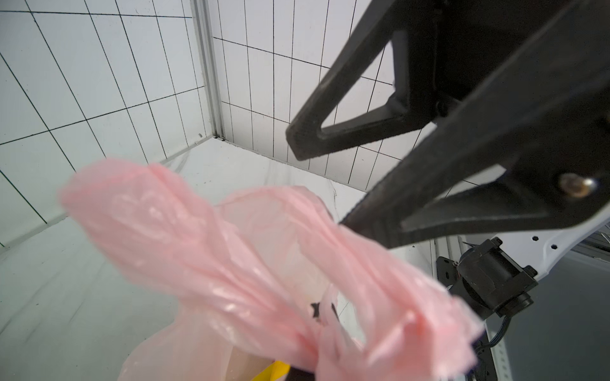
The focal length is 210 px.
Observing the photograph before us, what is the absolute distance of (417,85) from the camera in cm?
10.2

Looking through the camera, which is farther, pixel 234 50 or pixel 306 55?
pixel 234 50

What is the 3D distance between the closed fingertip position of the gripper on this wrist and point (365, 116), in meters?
0.091

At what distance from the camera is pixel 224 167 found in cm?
58.2

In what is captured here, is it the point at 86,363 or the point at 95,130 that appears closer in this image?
the point at 86,363

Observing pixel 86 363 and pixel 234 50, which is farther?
pixel 234 50

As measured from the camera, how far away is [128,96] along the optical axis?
18.61 inches

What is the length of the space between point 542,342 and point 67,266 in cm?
80.4

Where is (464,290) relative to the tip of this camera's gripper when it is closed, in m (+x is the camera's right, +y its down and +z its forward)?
(0.241, 0.100, 0.251)

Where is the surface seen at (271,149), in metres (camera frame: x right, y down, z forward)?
(-0.149, -0.133, 0.732)

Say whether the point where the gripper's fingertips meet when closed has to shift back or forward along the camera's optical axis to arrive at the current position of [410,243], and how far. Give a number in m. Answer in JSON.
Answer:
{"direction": "back", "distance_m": 0.026}

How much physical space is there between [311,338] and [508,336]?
19.23 inches

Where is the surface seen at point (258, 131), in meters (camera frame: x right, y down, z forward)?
(-0.187, -0.185, 0.712)

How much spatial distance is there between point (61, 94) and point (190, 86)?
10.75 inches

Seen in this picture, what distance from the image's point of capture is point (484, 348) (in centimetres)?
34.2

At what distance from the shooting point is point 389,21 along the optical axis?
0.261ft

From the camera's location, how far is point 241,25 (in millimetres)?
559

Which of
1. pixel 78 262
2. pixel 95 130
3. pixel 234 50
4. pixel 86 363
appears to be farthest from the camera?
pixel 234 50

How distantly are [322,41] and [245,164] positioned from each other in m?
0.355

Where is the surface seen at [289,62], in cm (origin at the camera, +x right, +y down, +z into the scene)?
(-6.7, -31.9, 56.4)

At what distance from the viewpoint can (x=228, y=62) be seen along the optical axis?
623 mm

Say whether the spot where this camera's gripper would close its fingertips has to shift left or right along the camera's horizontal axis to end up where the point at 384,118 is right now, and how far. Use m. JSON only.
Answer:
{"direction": "right", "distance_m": 0.035}

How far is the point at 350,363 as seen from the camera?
6.3 centimetres

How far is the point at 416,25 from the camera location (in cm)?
8.4

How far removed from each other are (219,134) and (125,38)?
33.5 cm

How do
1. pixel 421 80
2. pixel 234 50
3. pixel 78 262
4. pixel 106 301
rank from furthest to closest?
pixel 234 50
pixel 78 262
pixel 106 301
pixel 421 80
